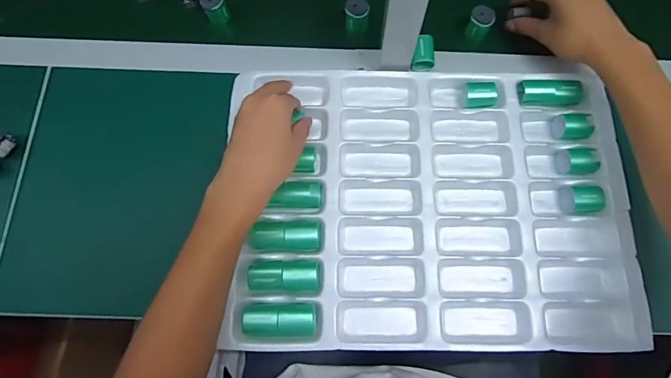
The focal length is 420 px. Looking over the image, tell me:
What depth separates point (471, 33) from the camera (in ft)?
1.760

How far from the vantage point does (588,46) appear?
433mm

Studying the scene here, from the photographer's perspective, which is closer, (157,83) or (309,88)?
(309,88)

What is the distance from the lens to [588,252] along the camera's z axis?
1.506ft

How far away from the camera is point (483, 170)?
1.670 feet

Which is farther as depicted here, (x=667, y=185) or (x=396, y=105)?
(x=396, y=105)

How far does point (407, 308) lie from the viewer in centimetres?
46.8

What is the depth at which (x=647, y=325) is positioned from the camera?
0.424 metres

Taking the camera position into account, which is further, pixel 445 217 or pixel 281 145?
pixel 445 217

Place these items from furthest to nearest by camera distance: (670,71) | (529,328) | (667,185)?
1. (670,71)
2. (529,328)
3. (667,185)

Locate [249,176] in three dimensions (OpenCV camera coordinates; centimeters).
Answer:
(-7.8, -1.2, 38.8)

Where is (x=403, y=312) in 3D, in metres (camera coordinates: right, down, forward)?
(0.076, 0.135, 0.465)

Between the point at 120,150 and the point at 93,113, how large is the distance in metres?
0.070

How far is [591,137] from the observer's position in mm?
487

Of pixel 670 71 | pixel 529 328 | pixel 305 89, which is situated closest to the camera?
pixel 529 328

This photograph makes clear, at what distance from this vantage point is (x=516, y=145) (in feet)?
1.568

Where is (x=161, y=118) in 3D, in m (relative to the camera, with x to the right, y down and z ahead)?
(-0.305, -0.125, 0.747)

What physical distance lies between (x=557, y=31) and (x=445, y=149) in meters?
0.186

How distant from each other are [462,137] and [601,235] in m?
0.189

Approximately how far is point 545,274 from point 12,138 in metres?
0.636

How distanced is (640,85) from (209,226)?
1.412 ft

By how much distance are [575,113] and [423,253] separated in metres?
0.245

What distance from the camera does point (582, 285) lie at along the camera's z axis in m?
0.466
